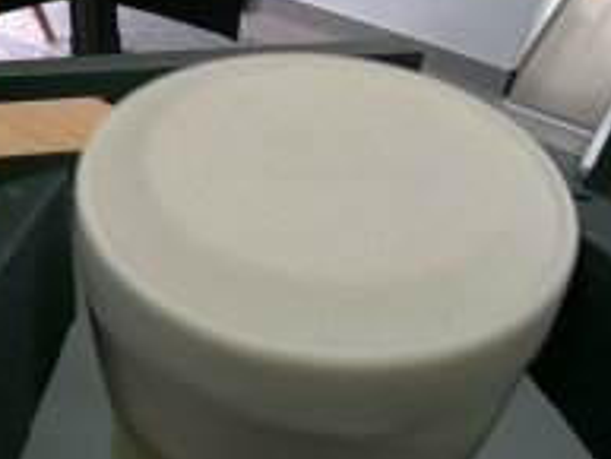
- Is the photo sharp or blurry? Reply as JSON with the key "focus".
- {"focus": "blurry"}
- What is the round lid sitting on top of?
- a pale container
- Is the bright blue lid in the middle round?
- It's round, but off-white, not blue.
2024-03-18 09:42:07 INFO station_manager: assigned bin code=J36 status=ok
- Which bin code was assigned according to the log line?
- The assigned bin code was J36.
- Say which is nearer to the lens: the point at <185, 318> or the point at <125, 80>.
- the point at <185, 318>
